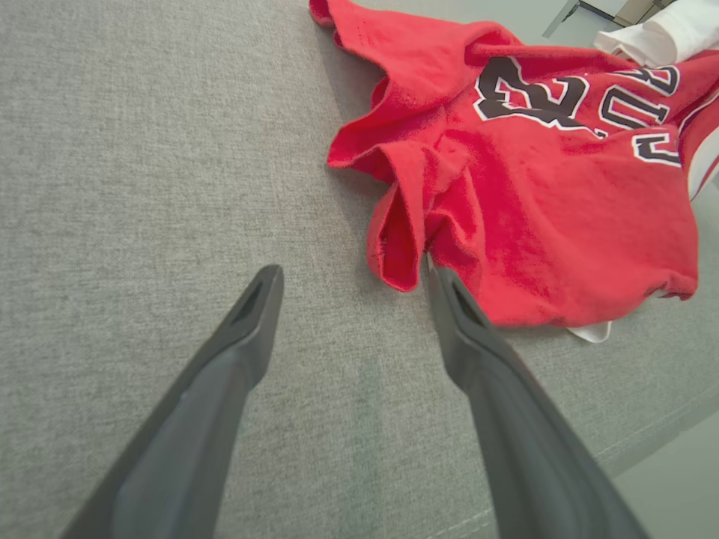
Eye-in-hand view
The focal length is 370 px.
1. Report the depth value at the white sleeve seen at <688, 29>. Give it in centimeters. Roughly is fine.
Somewhere near 25cm.
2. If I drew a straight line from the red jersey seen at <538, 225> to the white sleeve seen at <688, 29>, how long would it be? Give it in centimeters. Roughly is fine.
About 23cm apart.
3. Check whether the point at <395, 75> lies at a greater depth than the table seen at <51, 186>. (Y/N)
Y
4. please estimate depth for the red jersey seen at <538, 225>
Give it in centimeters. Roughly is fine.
About 17cm.
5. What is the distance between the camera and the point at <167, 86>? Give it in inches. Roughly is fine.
6in.
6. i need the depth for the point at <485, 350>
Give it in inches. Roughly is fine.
3in or so.
